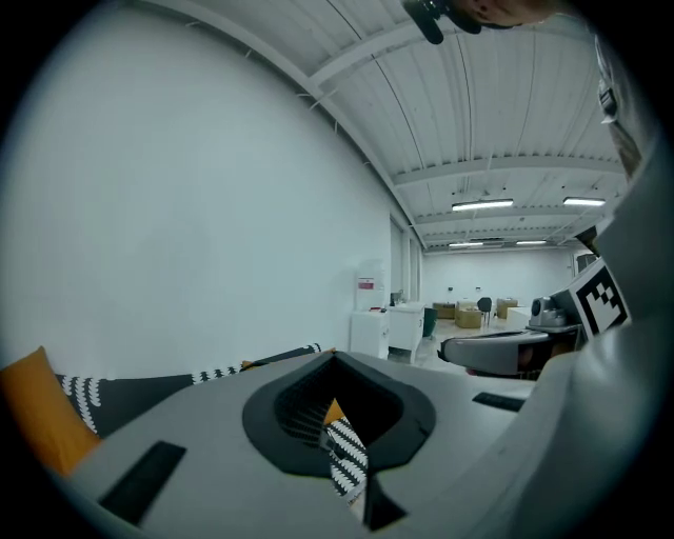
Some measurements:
At what distance from the camera does the surface at 323,264 appear?
The surface at 323,264 sits about 4.1 ft away.

what is distance of the surface at 468,262 to the camera
The depth is 15.5 ft.

For the surface at 456,199 and the surface at 383,170, which is farther from the camera?
The surface at 456,199 is the more distant one.

camera to the surface at 317,123 distance pls
The camera is 4.0 ft from the surface at 317,123.

Which is the far one, the surface at 289,297 or the surface at 380,333?
The surface at 380,333.

